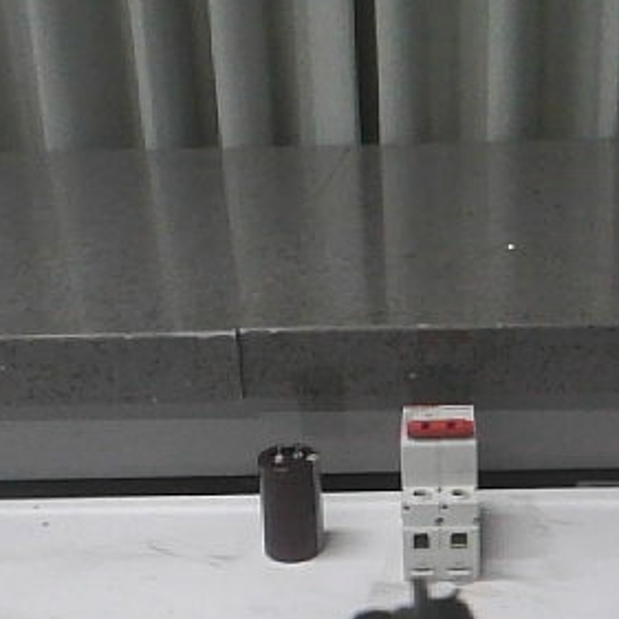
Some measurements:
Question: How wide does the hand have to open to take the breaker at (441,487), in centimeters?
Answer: 3.5 centimeters

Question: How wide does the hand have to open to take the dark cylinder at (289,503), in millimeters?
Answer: 29 millimeters

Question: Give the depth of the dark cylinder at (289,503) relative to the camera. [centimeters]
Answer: 52.3 centimeters

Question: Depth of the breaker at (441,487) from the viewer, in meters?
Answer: 0.507 meters

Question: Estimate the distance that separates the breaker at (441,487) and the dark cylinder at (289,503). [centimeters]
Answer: 7.5 centimeters

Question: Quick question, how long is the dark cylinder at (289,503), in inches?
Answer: 2.3 inches

